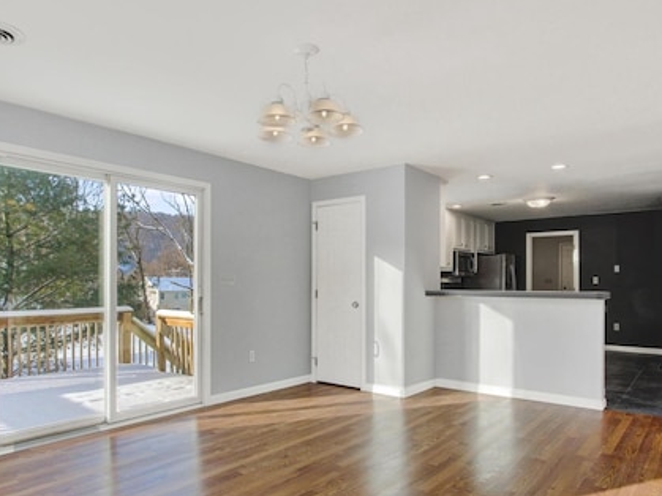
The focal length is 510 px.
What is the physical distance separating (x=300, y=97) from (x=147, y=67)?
0.93 meters

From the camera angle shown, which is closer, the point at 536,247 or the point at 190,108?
the point at 190,108

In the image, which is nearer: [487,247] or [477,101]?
[477,101]

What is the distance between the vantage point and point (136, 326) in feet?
13.6

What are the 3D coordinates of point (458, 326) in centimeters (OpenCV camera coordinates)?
(135, 85, 548)

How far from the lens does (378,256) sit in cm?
527

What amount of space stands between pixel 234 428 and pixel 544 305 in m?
3.16

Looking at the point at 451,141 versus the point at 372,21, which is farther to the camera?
the point at 451,141

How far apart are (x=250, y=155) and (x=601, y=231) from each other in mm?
6648

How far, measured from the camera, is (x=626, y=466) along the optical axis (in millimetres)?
3211

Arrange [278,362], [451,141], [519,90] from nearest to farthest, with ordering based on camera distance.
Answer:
[519,90] < [451,141] < [278,362]

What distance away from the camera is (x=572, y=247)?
9.85m

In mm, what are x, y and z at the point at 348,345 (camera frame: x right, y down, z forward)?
(178, 1056, 5441)

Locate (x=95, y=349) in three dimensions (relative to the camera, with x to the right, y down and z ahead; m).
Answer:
(-1.83, 0.79, 3.79)

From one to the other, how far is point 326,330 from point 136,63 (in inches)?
141

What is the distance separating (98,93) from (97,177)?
0.90 m

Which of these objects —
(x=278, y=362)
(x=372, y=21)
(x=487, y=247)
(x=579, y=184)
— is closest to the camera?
(x=372, y=21)

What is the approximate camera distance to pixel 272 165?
5194 mm

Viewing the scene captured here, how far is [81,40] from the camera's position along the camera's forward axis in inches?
98.8

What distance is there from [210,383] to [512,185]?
4.24 m

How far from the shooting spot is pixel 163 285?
14.4 ft

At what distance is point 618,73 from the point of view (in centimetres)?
306

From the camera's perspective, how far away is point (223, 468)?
3023 millimetres
